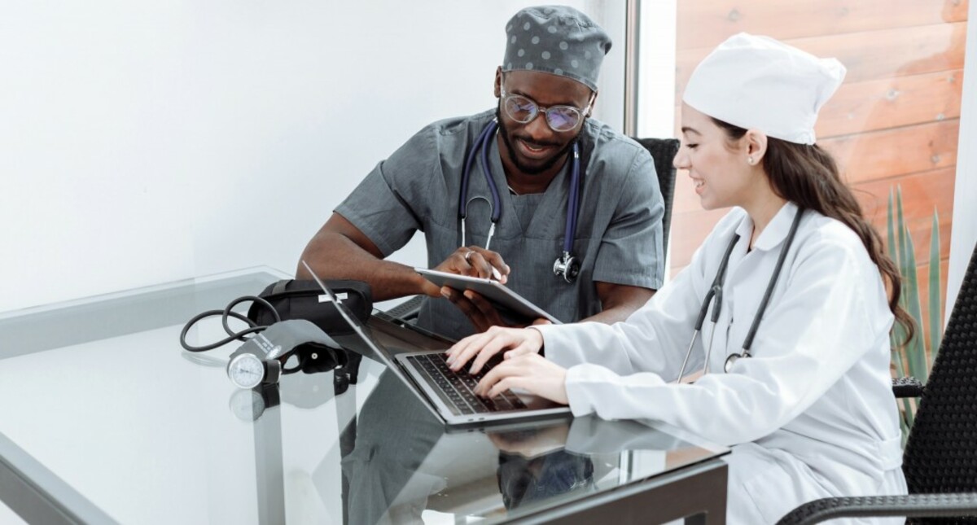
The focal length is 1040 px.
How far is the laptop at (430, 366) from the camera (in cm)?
148.7
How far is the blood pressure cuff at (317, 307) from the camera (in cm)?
192.3
